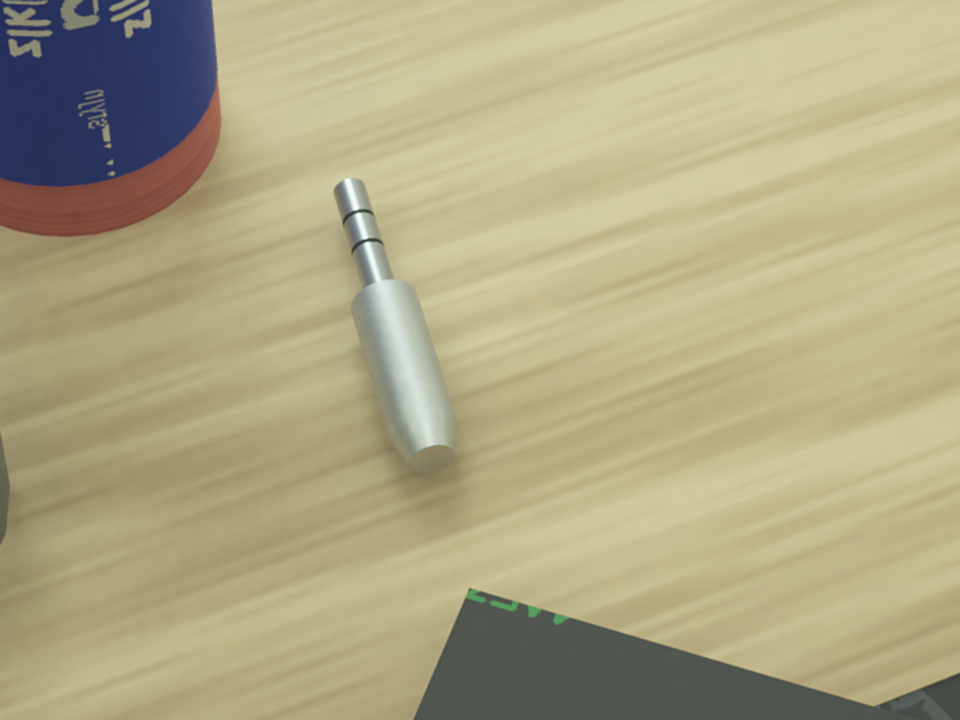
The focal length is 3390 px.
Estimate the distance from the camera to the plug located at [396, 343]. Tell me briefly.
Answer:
Depth: 626 millimeters.
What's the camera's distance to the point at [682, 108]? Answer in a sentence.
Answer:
That's 680 millimeters.
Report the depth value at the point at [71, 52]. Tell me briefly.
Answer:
Looks like 618 millimeters.
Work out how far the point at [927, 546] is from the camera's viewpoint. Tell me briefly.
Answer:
Maybe 614 millimeters.
